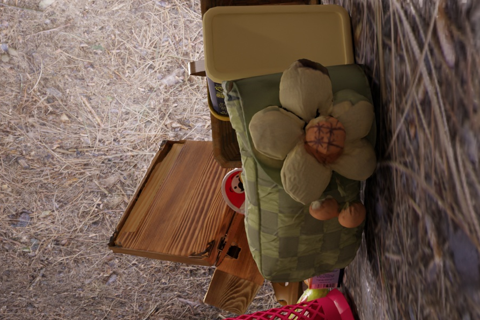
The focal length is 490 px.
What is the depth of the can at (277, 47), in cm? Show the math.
Edges: (203, 45), (351, 36)
Actual size ≈ 14.1 cm
Size in pixels = sqrt((351 - 203)^2 + (45 - 36)^2) = 148 px
Depth = focal length * actual size / size in pixels = 490 * 14.1 / 148 = 46.7 cm
